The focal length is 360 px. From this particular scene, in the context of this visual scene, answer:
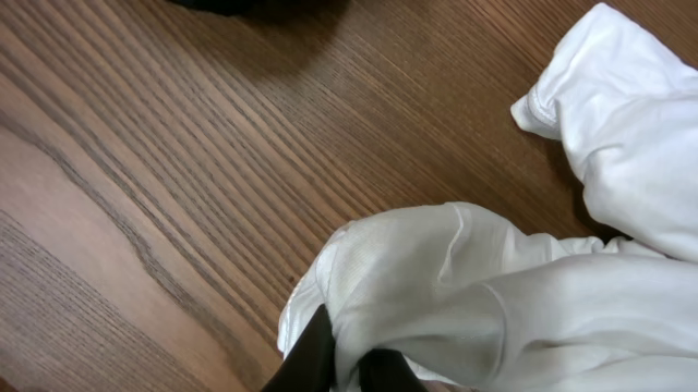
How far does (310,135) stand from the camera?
0.207m

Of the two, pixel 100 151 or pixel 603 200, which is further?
pixel 100 151

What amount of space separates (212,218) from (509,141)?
18.2cm

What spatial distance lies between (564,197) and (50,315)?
0.311 m

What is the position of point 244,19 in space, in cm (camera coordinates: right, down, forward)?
(-6.1, -10.4, 20.5)

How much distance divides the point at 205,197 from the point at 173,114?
0.052 metres

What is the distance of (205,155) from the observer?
0.675ft

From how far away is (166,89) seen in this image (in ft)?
0.672

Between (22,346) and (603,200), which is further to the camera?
(22,346)

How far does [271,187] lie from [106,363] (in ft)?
0.465

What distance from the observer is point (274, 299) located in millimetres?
208

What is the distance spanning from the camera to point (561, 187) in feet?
0.692

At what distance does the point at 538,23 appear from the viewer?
21.0 cm

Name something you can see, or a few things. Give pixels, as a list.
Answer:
- white cloth (492, 294)

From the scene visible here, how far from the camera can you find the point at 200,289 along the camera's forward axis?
207 millimetres

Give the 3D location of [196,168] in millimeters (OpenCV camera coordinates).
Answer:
(-89, -17, 206)

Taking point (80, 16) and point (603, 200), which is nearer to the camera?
point (603, 200)

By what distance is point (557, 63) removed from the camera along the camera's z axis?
0.189m
